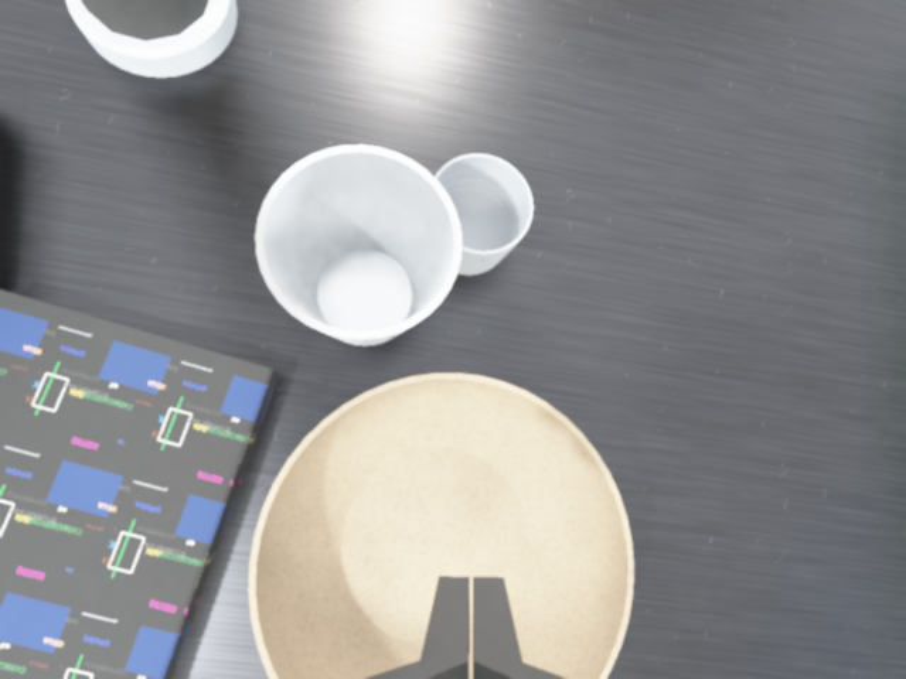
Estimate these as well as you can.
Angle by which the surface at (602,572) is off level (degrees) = 70
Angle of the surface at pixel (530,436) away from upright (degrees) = 37
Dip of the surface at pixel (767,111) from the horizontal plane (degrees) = 0
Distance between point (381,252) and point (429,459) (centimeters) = 12
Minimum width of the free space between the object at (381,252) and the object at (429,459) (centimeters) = 2
